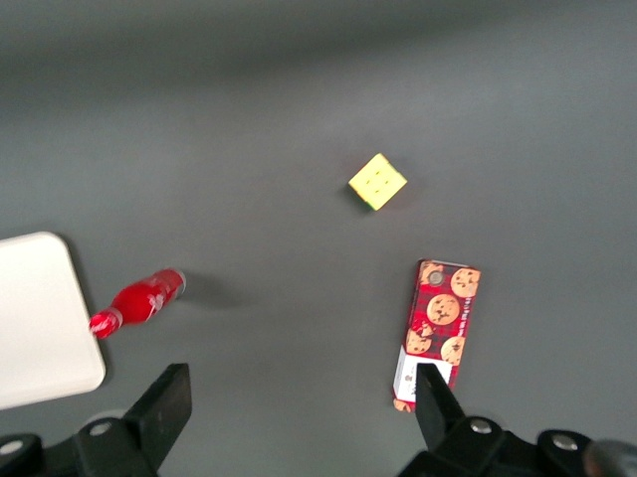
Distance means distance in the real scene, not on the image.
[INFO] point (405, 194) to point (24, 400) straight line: 715 mm
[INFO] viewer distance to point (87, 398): 641 mm
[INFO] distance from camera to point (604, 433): 642 mm
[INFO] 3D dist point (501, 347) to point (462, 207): 241 mm
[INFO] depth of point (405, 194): 589 mm
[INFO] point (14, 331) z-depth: 623 mm
